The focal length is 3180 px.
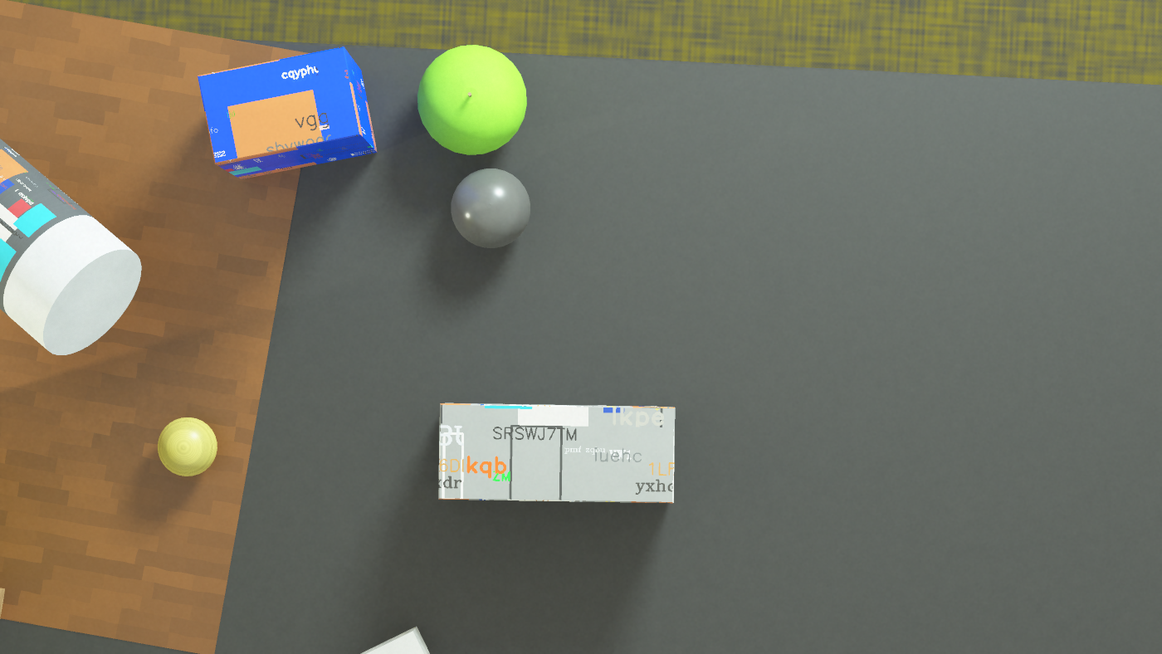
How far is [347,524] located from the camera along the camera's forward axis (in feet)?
7.62

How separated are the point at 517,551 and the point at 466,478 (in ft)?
0.38

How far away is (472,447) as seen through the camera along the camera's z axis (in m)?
2.23

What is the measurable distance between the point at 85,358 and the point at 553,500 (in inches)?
14.61

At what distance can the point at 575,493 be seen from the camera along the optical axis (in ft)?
7.30

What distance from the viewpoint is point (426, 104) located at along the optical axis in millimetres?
2270

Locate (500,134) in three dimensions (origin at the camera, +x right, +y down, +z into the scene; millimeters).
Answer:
(-58, -137, 2272)

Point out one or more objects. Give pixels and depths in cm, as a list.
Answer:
- ball (490, 207): 226.9 cm

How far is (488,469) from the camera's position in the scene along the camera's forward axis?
222.6 centimetres

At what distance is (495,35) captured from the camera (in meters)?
3.08

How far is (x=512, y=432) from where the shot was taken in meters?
2.23

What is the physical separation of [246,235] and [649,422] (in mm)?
338

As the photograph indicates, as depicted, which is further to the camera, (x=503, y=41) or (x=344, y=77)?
(x=503, y=41)

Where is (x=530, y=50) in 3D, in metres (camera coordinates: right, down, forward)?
(-0.049, -0.269, 3.084)

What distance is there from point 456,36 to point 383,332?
2.663ft

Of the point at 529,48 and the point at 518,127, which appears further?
the point at 529,48

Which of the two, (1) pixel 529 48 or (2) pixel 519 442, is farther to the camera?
(1) pixel 529 48

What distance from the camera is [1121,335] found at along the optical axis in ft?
7.62
